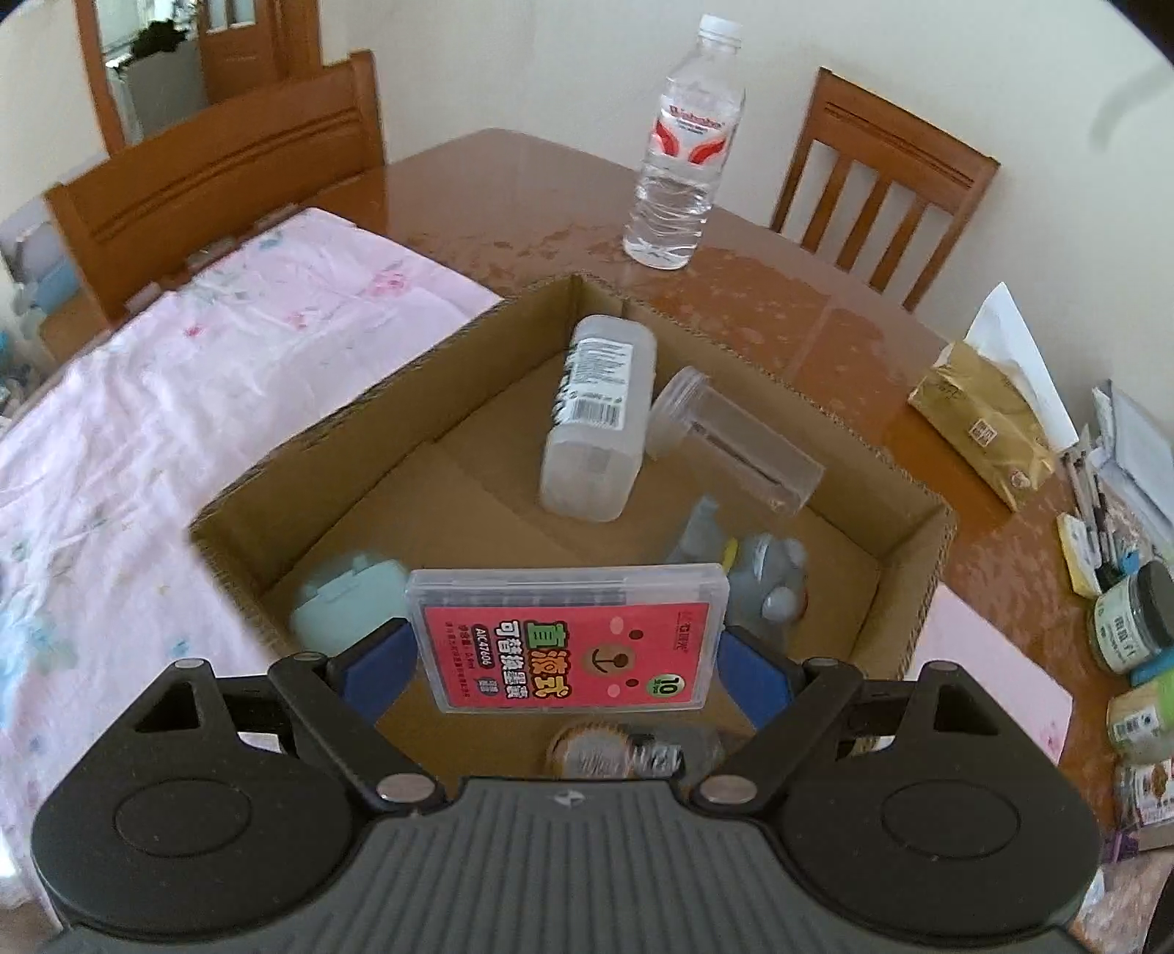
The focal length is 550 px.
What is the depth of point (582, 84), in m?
1.02
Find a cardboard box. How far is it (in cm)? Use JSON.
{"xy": [425, 472], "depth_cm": 27.2}
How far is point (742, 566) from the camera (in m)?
0.22
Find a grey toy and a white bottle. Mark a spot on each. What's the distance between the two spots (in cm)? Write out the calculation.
Grey toy: pixel (764, 568), depth ≈ 21.9 cm
White bottle: pixel (593, 459), depth ≈ 22.8 cm
Gap across the image ≈ 8.6 cm
Depth gap = 22.8 - 21.9 = 0.9 cm
Total distance = √(gap across the image² + depth gap²) = √(8.6² + 0.9²) = 8.6 cm
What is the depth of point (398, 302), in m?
0.36
